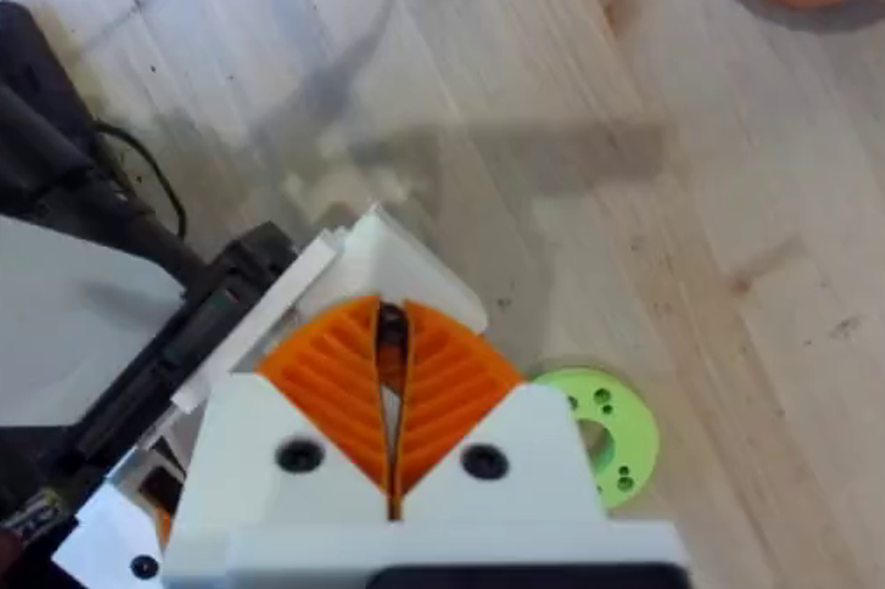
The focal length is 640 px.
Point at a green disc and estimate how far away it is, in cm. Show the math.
Position in the image: (607, 404)
Edges: (577, 367), (643, 487)
Apparent size = sqrt((643 - 577)^2 + (487 - 367)^2) = 137 px
Actual size: about 8.3 cm
Distance = focal length * actual size / apparent size = 640 * 8.3 / 137 = 38.8 cm
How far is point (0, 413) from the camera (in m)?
0.17
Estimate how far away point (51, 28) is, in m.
0.38
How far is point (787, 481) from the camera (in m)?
0.39
